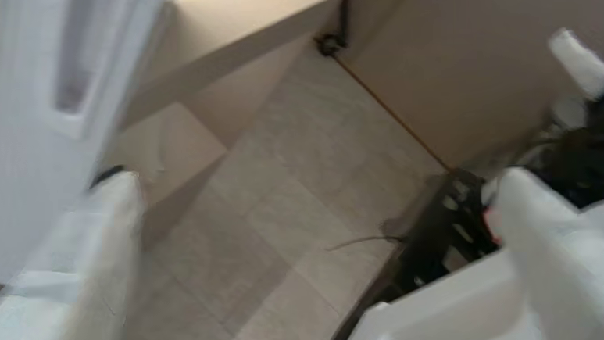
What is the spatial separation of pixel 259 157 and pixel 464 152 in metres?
1.080

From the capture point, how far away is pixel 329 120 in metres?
2.239

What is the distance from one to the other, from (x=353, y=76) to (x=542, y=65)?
821 millimetres

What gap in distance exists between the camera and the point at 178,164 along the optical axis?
3.661 feet

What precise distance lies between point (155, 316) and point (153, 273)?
0.406 feet

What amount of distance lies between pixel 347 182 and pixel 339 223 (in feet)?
0.713

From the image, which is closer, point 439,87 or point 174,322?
point 174,322

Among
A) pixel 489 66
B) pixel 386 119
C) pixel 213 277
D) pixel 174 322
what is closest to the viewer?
pixel 174 322

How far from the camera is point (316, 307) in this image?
1694 mm

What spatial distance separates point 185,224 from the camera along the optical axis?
1543 mm

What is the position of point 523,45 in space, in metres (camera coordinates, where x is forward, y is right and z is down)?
(2.104, 0.876, -0.488)

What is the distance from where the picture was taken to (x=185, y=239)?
1518 mm

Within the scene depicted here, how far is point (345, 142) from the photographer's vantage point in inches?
87.72

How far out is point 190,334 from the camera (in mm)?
1380

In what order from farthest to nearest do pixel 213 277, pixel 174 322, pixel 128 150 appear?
pixel 213 277
pixel 174 322
pixel 128 150

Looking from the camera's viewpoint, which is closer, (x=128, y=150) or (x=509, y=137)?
(x=128, y=150)

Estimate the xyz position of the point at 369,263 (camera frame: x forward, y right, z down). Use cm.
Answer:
(193.8, 25.7, 35.7)

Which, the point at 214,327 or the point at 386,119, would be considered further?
the point at 386,119

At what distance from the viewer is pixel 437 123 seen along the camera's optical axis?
244.2 centimetres

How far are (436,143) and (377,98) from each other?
0.355 m

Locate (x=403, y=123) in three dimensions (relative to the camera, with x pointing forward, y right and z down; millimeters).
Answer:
(2537, 490, -224)

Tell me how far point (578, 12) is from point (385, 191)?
0.971 m

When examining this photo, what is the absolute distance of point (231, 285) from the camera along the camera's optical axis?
1538 millimetres
